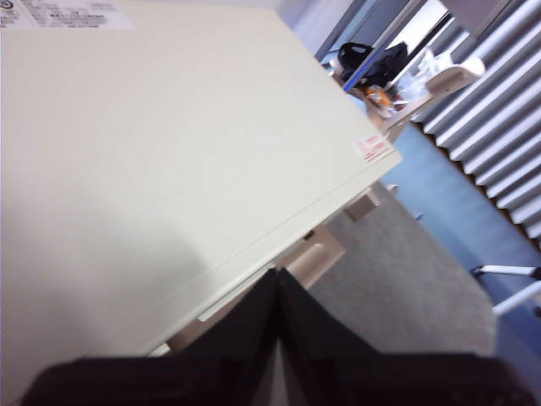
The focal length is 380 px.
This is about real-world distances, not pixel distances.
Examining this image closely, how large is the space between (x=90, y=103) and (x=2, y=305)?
4.41 inches

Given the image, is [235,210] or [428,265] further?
[428,265]

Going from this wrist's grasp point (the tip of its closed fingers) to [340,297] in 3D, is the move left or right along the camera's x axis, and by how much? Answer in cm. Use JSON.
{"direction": "right", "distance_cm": 8.3}

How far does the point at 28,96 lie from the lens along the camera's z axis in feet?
0.604

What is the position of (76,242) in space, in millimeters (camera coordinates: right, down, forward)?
(-82, 16, 157)

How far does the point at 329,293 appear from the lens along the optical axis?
502 mm

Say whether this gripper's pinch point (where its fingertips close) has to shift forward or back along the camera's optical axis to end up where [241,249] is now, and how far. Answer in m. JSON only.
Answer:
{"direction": "forward", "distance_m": 0.076}

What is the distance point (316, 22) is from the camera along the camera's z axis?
112.9 cm

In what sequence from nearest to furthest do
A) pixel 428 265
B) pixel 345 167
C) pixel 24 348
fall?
pixel 24 348
pixel 345 167
pixel 428 265

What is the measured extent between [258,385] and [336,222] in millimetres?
515

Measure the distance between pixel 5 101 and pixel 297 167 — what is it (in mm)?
167

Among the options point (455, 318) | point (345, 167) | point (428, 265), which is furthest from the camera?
point (428, 265)

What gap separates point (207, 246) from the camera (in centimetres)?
18.9

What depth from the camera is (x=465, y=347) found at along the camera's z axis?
0.589 meters

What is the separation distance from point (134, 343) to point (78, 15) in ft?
0.661

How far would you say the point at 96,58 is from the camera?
0.729 ft

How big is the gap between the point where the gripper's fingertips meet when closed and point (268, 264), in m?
0.091

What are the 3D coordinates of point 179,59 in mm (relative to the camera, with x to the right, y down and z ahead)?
(-67, -98, 263)

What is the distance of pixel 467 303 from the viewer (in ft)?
2.159

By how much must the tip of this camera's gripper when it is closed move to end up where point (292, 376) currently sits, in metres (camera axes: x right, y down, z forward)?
(0.003, 0.014, -0.027)

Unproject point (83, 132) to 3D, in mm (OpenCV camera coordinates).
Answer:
(-95, -35, 189)

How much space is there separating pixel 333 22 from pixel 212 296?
4.074 ft

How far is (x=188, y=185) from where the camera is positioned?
20.5 cm

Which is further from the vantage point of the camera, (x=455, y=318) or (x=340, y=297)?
(x=455, y=318)

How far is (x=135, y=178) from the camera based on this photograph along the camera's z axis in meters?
0.190

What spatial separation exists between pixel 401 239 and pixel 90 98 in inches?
22.32

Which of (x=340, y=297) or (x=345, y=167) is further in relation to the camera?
(x=340, y=297)
